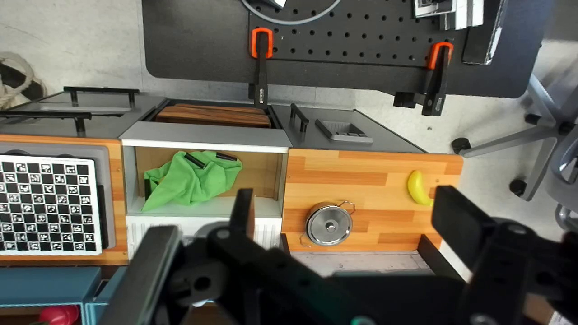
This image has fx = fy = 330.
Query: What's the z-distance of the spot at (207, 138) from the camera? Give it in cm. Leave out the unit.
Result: 69.3
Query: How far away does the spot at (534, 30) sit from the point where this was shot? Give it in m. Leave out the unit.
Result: 0.544
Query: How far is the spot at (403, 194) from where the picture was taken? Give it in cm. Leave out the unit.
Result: 73.2
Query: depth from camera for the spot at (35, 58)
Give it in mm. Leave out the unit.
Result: 1061
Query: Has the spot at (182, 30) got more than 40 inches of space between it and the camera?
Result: Nope
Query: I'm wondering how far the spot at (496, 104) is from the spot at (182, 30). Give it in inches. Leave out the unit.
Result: 49.9
